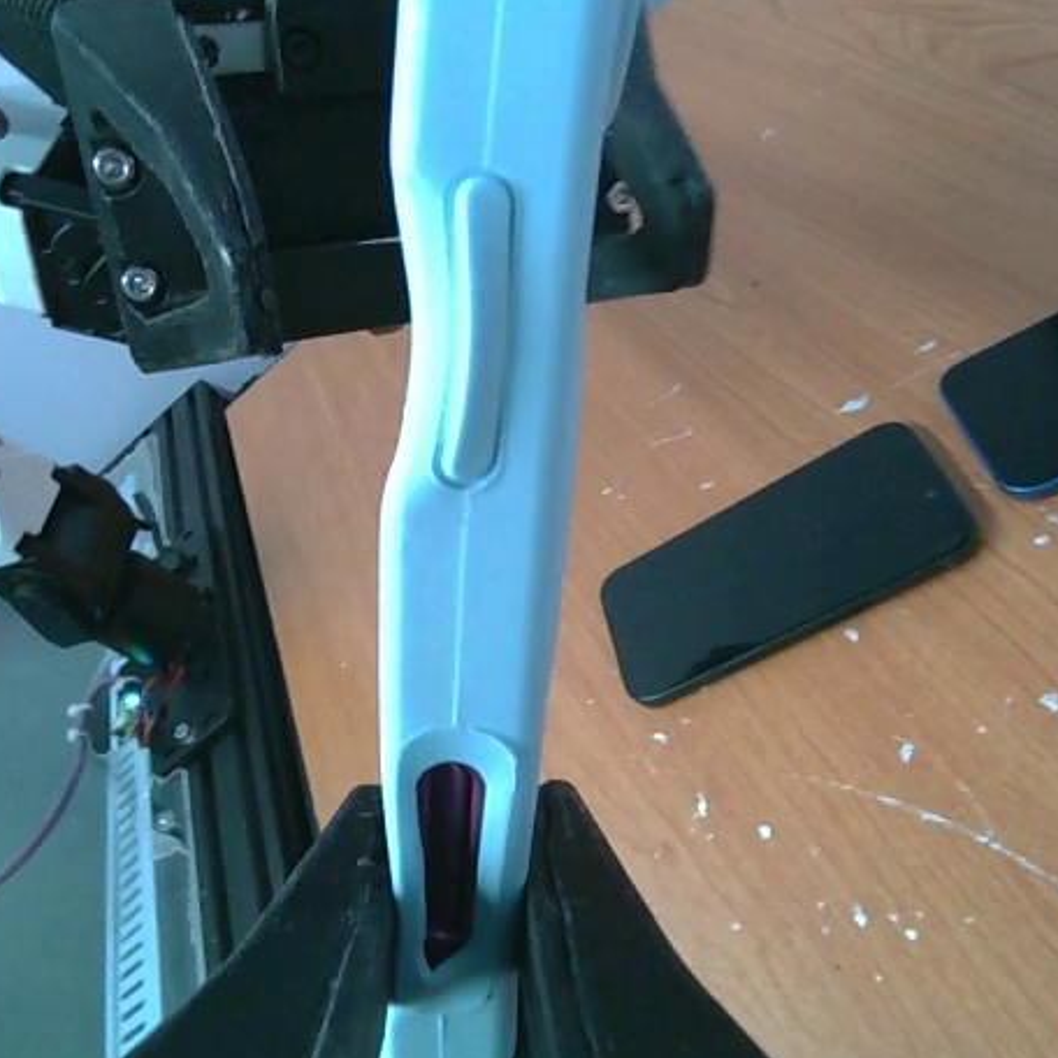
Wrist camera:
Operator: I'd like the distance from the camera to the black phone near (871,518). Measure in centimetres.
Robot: about 34.9 cm
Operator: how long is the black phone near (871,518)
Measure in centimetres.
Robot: about 14.5 cm
